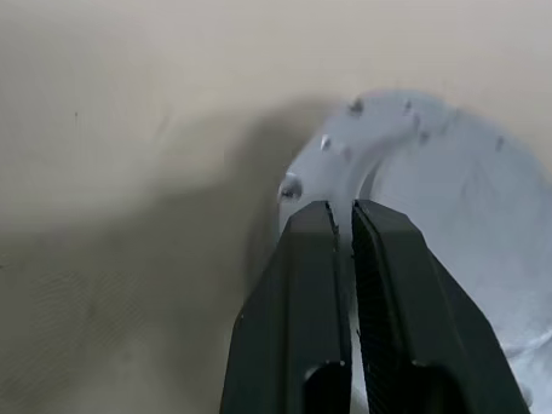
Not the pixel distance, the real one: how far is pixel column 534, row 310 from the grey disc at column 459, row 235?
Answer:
roughly 0.9 in
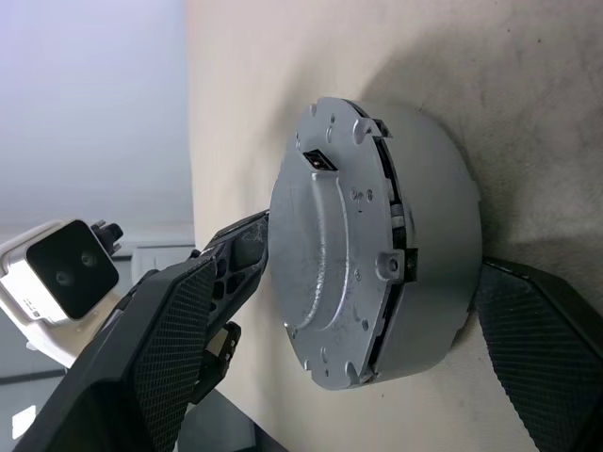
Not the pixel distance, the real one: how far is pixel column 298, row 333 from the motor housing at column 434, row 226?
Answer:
roughly 2.5 in
